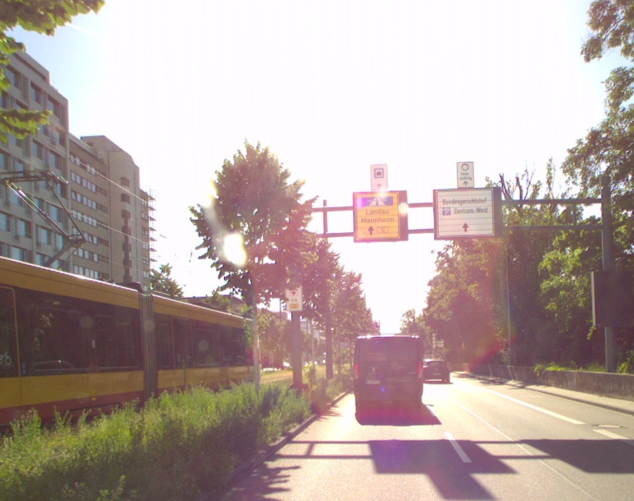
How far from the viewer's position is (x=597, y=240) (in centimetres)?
1944

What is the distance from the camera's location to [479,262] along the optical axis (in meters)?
36.5

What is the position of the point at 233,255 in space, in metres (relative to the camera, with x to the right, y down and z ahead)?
(-2.02, 0.17, 13.50)

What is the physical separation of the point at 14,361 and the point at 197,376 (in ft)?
25.2

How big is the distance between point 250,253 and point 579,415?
9.03 meters

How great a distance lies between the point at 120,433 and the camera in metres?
9.08

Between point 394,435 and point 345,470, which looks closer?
point 345,470

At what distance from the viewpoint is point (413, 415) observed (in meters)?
12.5

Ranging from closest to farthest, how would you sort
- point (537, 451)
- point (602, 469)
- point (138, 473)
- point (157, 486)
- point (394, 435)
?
point (157, 486) → point (138, 473) → point (602, 469) → point (537, 451) → point (394, 435)

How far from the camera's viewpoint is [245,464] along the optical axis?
6.64 m

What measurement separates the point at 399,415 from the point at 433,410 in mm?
1553

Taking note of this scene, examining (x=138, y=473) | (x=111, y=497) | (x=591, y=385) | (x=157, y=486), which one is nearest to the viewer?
(x=111, y=497)

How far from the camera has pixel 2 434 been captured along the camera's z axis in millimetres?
8952

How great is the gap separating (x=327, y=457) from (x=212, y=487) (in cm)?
245

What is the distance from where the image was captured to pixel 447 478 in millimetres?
5977

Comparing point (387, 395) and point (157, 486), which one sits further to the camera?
point (387, 395)

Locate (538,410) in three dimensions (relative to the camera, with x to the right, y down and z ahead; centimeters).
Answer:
(604, 419, 1308)

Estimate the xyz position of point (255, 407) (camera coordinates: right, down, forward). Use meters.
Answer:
(-1.25, 3.17, 10.53)

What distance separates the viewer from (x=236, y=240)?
13048 mm

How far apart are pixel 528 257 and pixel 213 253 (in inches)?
996

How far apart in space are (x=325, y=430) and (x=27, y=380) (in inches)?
219

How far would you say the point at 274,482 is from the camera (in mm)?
6071

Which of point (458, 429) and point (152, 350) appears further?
point (152, 350)
